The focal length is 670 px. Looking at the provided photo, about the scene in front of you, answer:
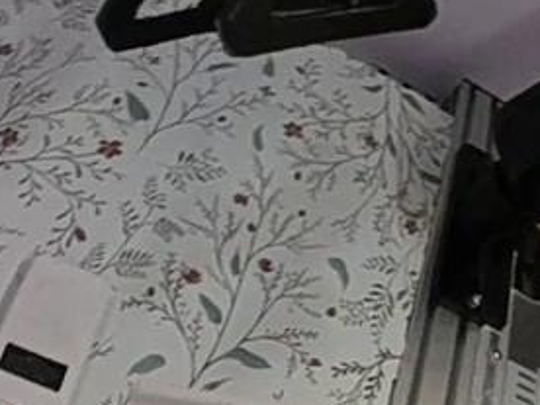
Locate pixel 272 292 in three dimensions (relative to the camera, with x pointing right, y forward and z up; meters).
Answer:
(0.002, 0.461, -0.062)

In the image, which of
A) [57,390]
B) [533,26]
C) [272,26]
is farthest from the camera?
[533,26]

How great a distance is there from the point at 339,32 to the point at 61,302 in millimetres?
254

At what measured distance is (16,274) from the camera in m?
0.40

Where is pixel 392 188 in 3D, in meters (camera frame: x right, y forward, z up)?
(0.106, 0.571, 0.012)

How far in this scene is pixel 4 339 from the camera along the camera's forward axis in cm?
36.1

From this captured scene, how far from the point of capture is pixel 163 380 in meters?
0.39

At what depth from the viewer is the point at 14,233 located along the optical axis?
412 millimetres

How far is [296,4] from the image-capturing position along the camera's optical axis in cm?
22.6

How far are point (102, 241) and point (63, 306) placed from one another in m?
0.07

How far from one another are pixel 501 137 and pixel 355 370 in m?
0.22

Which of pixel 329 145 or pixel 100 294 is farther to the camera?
pixel 329 145

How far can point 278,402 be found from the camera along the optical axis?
1.351 feet

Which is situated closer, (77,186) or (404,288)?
(77,186)

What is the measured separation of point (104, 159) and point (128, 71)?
9.9 cm

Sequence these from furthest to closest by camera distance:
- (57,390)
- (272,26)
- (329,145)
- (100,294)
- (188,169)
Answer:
(329,145), (188,169), (100,294), (57,390), (272,26)

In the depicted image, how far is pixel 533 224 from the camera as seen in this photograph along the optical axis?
0.51 m

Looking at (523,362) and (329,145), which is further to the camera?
(329,145)

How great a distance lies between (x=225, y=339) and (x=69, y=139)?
0.602ft

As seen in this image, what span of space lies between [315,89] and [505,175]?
198 mm

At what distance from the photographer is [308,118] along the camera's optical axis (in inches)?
23.03

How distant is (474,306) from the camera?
508 millimetres

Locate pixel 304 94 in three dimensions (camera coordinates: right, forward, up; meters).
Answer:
(0.031, 0.602, 0.098)
